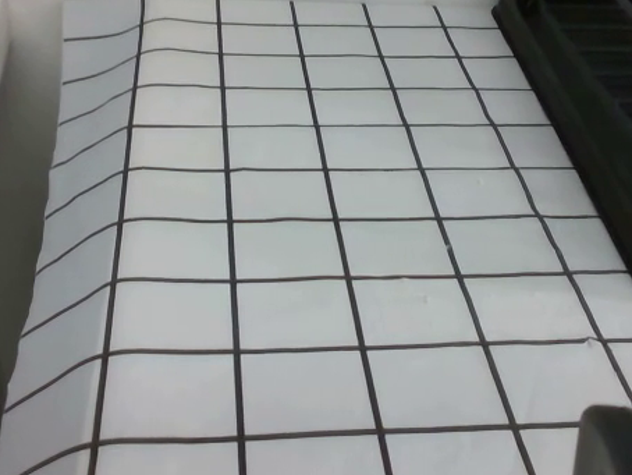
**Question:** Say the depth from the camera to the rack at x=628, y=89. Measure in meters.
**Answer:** Somewhere near 0.496 m.

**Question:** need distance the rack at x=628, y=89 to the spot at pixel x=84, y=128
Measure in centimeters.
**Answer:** The distance is about 31.0 cm.

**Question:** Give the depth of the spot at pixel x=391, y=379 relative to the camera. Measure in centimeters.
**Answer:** Somewhere near 33.0 cm.

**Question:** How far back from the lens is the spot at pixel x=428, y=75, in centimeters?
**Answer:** Roughly 53.1 cm.

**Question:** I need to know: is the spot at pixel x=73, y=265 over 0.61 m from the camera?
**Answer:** No

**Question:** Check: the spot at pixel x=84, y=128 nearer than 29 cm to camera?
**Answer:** No

